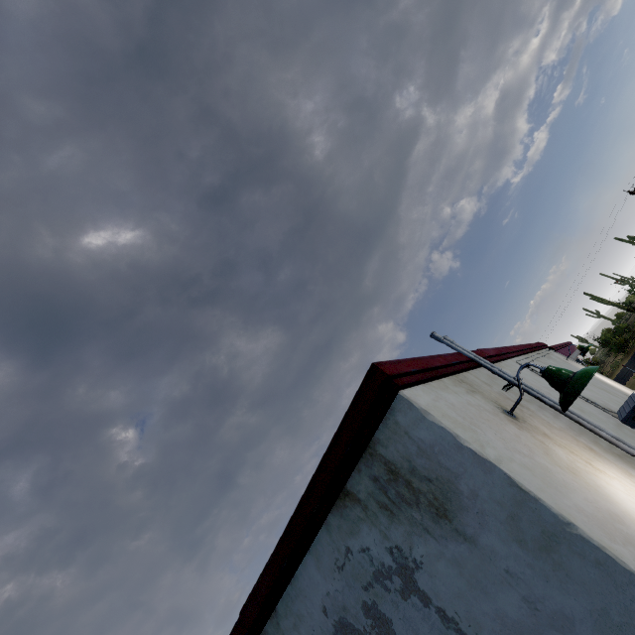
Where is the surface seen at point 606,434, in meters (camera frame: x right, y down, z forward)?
(2.97, 1.20, 3.26)

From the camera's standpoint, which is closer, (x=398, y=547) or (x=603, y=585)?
(x=603, y=585)

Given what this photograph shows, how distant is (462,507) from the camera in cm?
205

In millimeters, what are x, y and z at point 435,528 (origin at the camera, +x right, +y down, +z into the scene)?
(801, 1436, 2162)

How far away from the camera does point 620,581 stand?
5.15 ft

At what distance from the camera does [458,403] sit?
264 centimetres

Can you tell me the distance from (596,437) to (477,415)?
1.92m

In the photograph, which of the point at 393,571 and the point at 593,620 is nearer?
the point at 593,620

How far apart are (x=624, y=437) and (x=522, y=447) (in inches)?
108

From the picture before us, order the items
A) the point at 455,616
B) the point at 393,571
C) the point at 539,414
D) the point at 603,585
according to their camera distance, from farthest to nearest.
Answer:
the point at 539,414, the point at 393,571, the point at 455,616, the point at 603,585

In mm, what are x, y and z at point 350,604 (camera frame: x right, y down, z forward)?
(269, 2324, 2568)

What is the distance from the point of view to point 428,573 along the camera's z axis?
2.18m

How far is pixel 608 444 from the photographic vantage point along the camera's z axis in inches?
130

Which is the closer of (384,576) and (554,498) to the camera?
(554,498)

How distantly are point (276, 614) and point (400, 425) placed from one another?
8.08 feet

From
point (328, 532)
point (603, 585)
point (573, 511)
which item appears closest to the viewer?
point (603, 585)

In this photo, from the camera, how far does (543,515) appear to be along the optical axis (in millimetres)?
1782

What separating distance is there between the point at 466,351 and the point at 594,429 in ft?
4.75

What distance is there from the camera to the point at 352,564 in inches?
101

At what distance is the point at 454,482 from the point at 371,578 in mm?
1116

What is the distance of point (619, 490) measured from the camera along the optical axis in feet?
7.70

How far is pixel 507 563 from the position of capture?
6.17 ft

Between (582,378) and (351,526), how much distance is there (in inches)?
85.2
